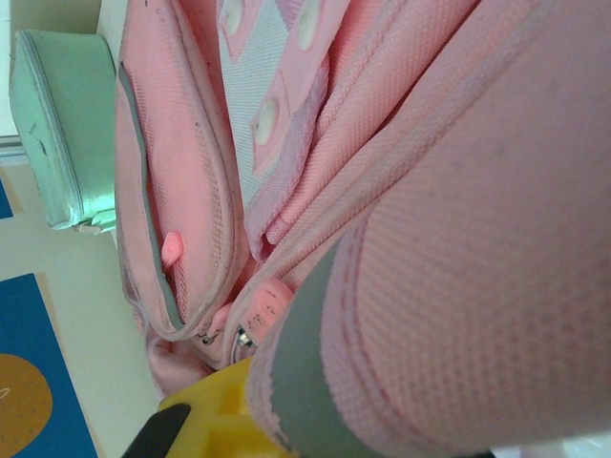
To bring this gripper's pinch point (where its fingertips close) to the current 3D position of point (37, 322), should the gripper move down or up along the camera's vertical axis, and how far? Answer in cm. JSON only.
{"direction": "down", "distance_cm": 12.9}

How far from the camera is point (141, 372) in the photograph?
0.691 metres

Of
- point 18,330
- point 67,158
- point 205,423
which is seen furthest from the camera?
point 18,330

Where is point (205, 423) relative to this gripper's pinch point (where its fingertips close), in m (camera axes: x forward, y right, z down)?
(-0.035, -0.017, -0.003)

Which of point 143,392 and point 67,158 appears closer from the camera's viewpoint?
point 67,158

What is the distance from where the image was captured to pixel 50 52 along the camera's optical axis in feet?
1.377

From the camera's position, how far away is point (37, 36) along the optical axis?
416 mm

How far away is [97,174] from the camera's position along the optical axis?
447 millimetres

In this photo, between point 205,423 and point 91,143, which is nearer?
point 205,423

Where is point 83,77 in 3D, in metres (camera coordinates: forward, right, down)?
(0.442, -0.261, -0.179)

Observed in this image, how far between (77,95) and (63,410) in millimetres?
510

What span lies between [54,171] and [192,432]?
1.763 feet

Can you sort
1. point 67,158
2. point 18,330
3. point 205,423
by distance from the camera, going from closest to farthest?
point 205,423, point 67,158, point 18,330

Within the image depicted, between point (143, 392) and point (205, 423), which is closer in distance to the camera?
point (205, 423)

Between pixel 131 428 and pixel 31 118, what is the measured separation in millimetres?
531

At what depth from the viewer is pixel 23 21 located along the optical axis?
18.77 inches

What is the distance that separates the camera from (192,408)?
63mm

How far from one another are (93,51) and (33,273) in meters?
0.419

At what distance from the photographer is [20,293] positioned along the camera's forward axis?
2.079 feet

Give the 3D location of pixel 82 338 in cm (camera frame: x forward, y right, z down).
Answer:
(66.0, -39.1, 19.7)

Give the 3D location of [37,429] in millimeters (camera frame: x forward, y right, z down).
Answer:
(591, -422, 323)

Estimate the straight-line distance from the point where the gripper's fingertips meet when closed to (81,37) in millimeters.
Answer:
519

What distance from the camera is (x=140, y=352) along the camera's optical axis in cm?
70.0

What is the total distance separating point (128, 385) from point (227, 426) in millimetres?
732

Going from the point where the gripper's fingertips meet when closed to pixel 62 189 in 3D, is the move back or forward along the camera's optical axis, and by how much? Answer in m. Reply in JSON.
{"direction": "forward", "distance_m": 0.348}

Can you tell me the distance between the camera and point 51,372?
622 mm

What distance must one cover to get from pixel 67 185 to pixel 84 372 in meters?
0.387
